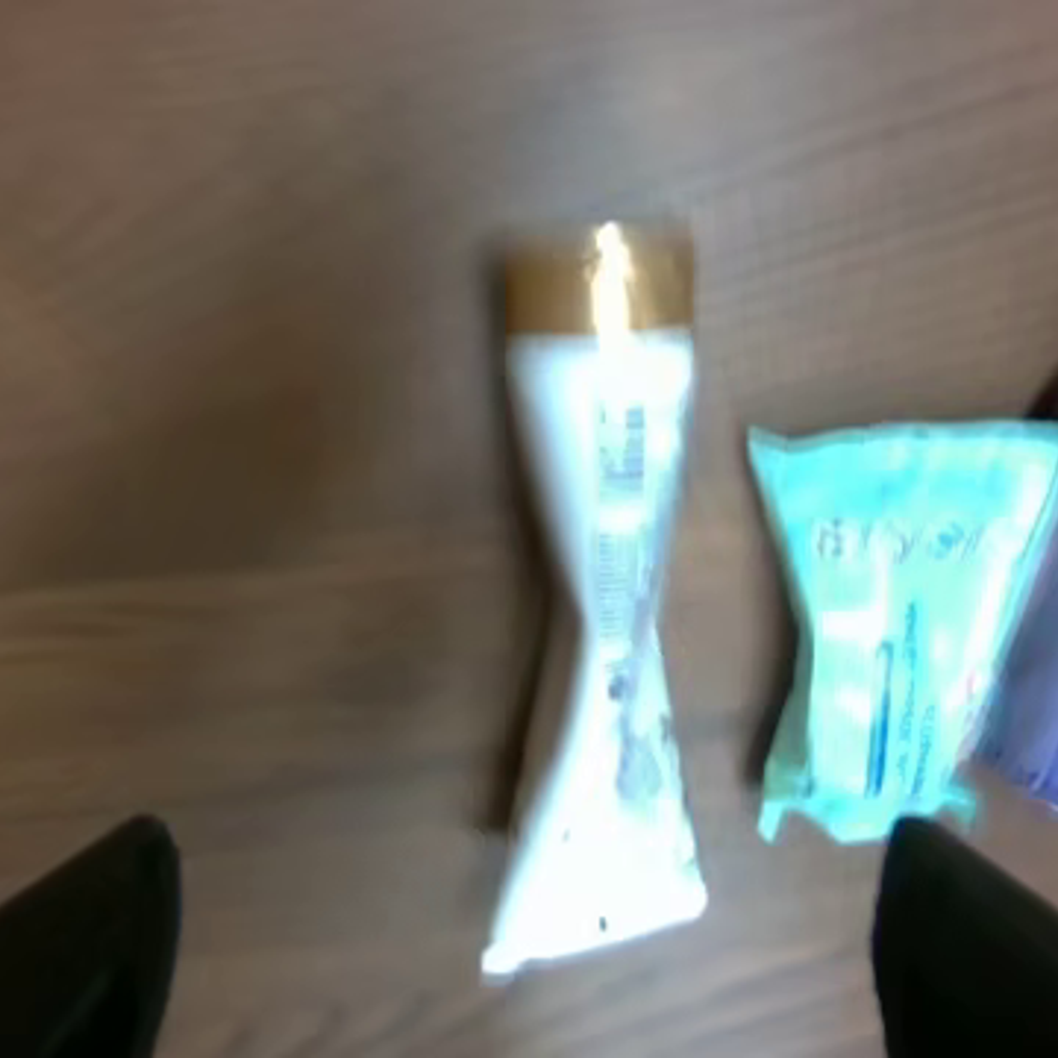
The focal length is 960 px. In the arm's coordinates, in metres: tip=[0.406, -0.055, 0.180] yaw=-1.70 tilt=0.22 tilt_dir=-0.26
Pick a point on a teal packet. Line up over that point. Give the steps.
Teal packet: at (906, 504)
Spot straight below the gripper: (487, 495)
Offset right in the picture ≈ 0.113 m
Offset up in the picture ≈ 0.004 m
Picture right, in the arm's axes = (cos(yaw), sin(yaw)) = (cos(-1.70), sin(-1.70)) = (-0.129, -0.992)
Picture up, in the arm's axes = (-sin(yaw), cos(yaw)) = (0.992, -0.129)
Move = offset right * picture right + offset up * picture up = 0.113 * (-0.129, -0.992) + 0.004 * (0.992, -0.129) = (-0.011, -0.113) m
Target = tip + move = (0.406, -0.055) + (-0.011, -0.113) = (0.395, -0.168) m
Length of the move = sqrt((-0.011)^2 + (-0.113)^2) = 0.114 m
Already lined up (within 0.02 m)? 0.114 >= 0.02, so no
